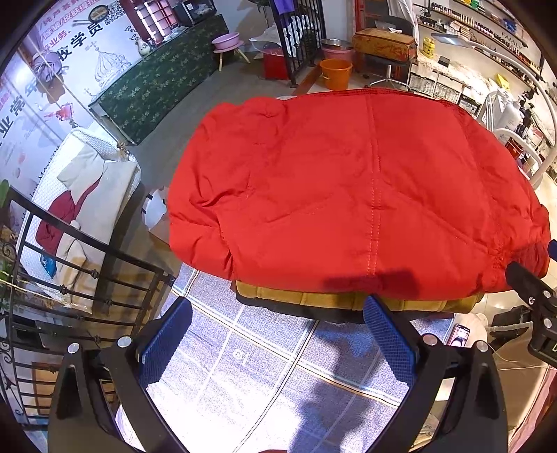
Question: Which object has the greater depth, the blue checked cloth near x=278, y=365 or the red padded jacket near x=348, y=194?
Answer: The blue checked cloth.

Question: the spot at pixel x=351, y=171 further from lens than the mustard garment near x=331, y=299
(Y/N)
Answer: N.

Question: Distance between the spot at pixel x=402, y=74 and the blue checked cloth near x=278, y=365 please
Measure in m.
Answer: 2.302 m.

Question: Am I right that the spot at pixel x=402, y=74 is closer to the camera than the spot at pixel x=401, y=228, or not? (Y/N)
Answer: N.

Question: Is the spot at pixel x=210, y=216 set back farther from the camera than the spot at pixel x=445, y=276? (Y/N)
Answer: Y.

Question: I'd like to know the distance between the mustard garment near x=331, y=299 and the red padded jacket near x=348, y=194. Measure in m.
Answer: 0.172 m.

Question: Of the spot at pixel x=251, y=405 and the spot at pixel x=278, y=67, is the latter farther from the camera? (Y/N)
Answer: Y.

